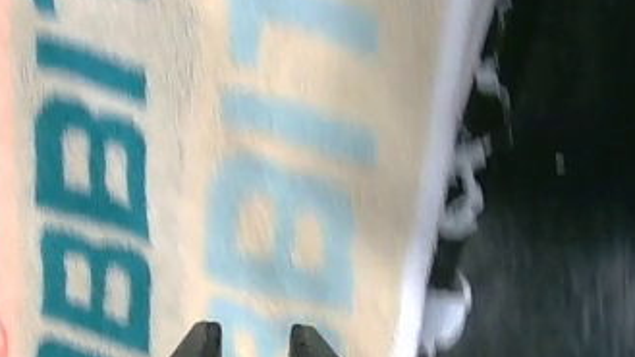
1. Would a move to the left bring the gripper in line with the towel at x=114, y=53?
yes
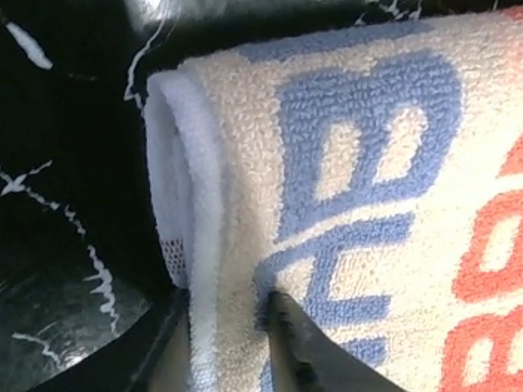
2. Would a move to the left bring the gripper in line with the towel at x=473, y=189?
no
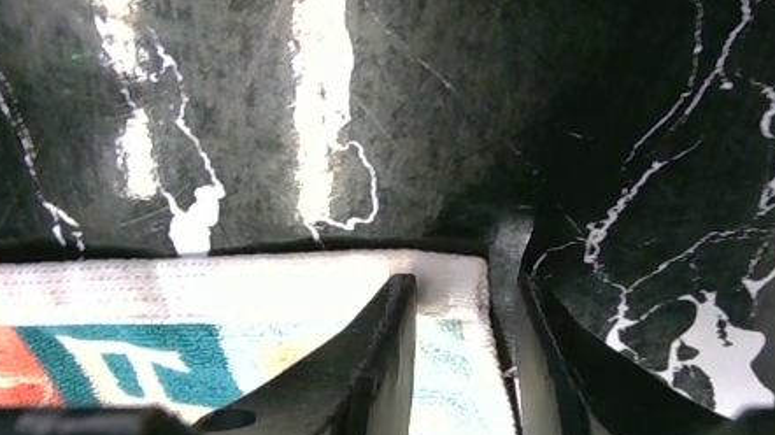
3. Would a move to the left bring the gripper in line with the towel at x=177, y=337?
yes
